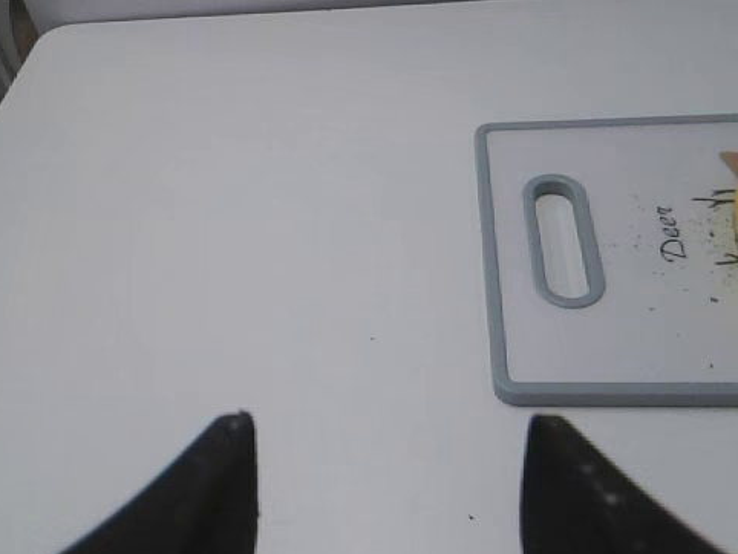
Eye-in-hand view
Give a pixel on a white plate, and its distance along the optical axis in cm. No white plate visible
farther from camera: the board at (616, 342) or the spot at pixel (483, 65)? The spot at pixel (483, 65)
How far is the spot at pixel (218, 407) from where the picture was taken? Around 40.8 centimetres
